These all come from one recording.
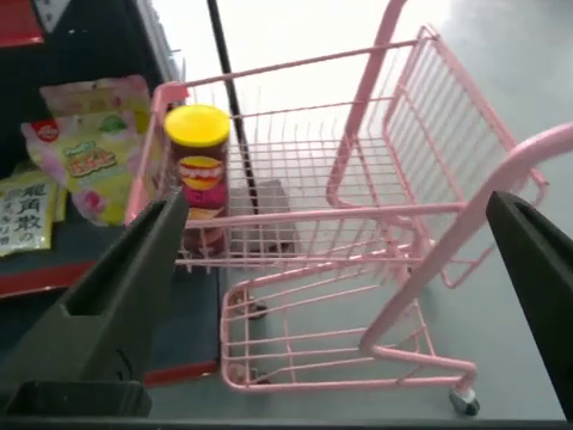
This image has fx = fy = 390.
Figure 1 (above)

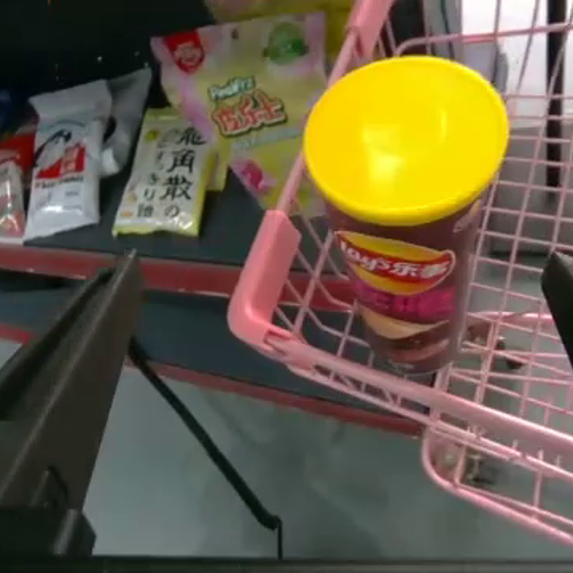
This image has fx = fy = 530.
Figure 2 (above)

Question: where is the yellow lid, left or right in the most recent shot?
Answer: right

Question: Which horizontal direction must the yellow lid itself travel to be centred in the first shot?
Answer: right

